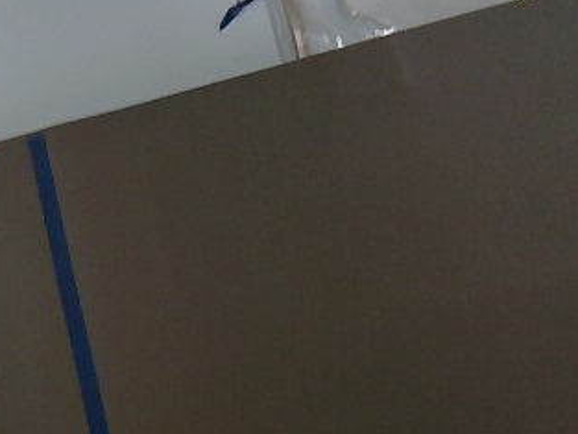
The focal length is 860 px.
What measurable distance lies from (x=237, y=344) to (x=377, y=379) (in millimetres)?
69

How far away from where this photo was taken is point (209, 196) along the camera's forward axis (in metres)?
0.445

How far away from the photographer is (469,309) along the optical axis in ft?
1.394

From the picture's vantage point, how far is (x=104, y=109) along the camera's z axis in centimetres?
51.7

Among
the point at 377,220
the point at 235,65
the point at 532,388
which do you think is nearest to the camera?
the point at 532,388

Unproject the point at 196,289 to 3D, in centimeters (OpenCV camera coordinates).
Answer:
(-4.6, 3.6, 42.9)

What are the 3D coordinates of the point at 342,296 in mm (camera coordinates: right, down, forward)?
(26, 39, 427)

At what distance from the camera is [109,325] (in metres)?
0.423

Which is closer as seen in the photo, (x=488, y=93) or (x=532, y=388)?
(x=532, y=388)

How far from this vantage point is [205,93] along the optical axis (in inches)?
18.15

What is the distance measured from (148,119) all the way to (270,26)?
115 millimetres

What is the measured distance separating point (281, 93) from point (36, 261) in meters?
0.156

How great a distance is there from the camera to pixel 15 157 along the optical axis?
1.478ft

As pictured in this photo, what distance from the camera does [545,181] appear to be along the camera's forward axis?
17.62 inches

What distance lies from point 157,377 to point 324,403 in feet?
0.268

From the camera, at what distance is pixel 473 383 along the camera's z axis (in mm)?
413

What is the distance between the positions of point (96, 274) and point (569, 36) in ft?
0.895

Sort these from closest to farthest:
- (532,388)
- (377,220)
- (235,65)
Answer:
(532,388) → (377,220) → (235,65)

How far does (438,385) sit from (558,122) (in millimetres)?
148

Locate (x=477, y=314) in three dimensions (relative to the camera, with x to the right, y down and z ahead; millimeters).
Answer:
(90, 48, 424)

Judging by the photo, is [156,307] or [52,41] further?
[52,41]

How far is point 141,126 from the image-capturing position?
1.497 feet

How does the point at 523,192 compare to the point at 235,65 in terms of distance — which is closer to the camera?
the point at 523,192
